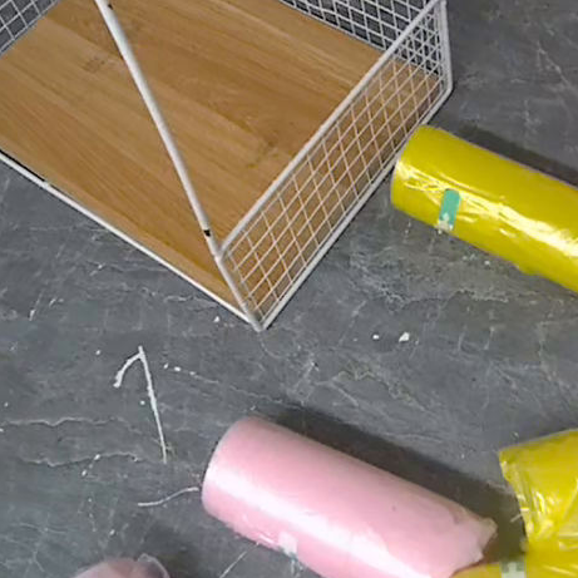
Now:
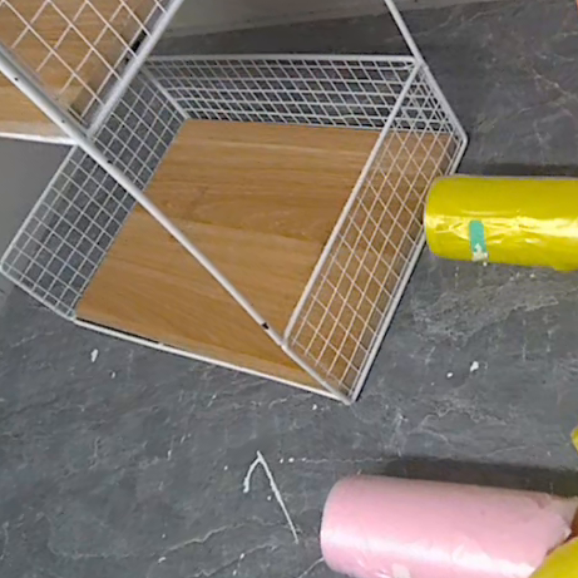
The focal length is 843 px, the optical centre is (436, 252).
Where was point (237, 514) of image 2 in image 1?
[100, 409]
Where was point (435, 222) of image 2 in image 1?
[408, 174]
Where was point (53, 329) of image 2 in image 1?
out of view
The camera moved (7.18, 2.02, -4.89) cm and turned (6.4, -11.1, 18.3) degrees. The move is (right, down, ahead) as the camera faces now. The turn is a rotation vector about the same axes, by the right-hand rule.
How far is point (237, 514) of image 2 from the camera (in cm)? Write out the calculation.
In image 1: (100, 409)
Lens distortion: small, but non-square pixels can throw off triangulation
Estimated depth ≈ 53.0 cm
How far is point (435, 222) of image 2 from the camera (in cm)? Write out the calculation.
In image 1: (408, 174)
Lens distortion: small
With the camera's turn undone = (408, 174) rotated by (-6.4, 11.1, -18.3) degrees = (561, 253)
Parallax in x = 561 − 435 = 126 px
Pixels from centre = 561 − 436 = 125 px
Depth = (focal length × move right − pixels from centre × move ahead) ÷ parallax = (843 × 7.18 − 125 × (-4.89)) ÷ 126 = (6052.74 − (-611.25)) ÷ 126 = 6663.99 ÷ 126 = 52.9 cm
